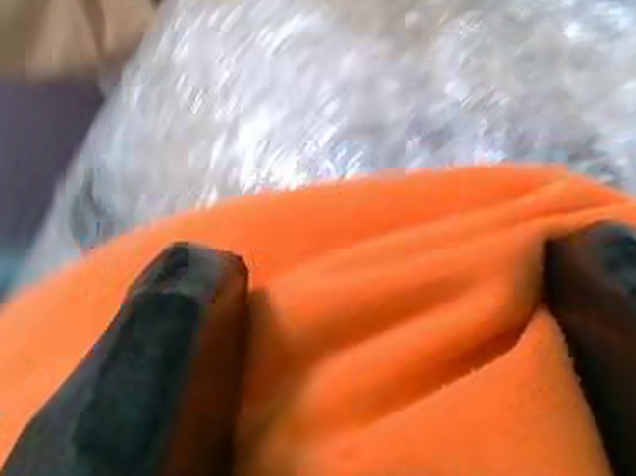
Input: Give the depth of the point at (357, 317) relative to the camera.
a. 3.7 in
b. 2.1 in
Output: a
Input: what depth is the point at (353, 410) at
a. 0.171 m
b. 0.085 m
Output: b
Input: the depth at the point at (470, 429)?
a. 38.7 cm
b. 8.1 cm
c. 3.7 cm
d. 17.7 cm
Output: b
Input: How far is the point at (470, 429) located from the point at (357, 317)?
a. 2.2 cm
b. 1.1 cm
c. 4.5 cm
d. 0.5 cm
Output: a
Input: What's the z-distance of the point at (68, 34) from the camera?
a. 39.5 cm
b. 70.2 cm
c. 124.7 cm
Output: a
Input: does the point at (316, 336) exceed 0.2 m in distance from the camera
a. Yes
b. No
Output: b
